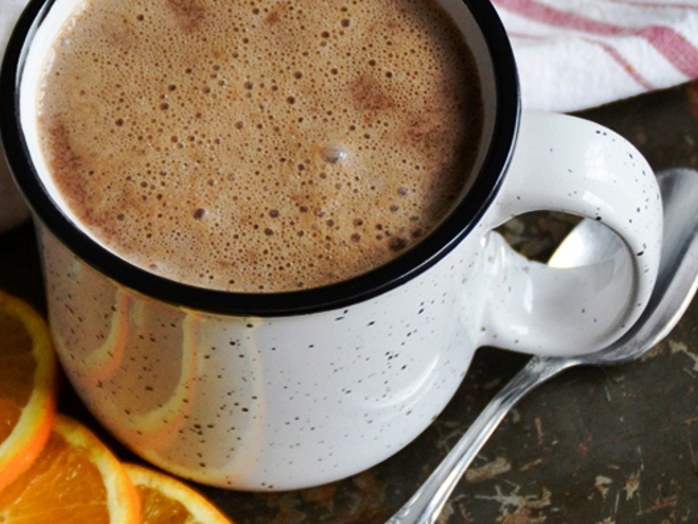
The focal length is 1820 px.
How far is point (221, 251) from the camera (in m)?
0.316
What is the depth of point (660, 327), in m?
0.387
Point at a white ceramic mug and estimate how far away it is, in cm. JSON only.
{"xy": [347, 330], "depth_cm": 31.0}
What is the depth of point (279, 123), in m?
0.330
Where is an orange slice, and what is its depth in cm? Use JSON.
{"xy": [170, 499], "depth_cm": 36.2}
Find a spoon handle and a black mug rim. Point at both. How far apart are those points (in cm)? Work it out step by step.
Spoon handle: at (474, 442), depth ≈ 37.4 cm
Black mug rim: at (271, 298), depth ≈ 29.8 cm
Offset in the image plane ≈ 5.5 cm
Depth offset = 37.4 − 29.8 = 7.6 cm
Distance = √(offset in the image plane² + depth offset²) = √(5.5² + 7.6²) = 9.4 cm
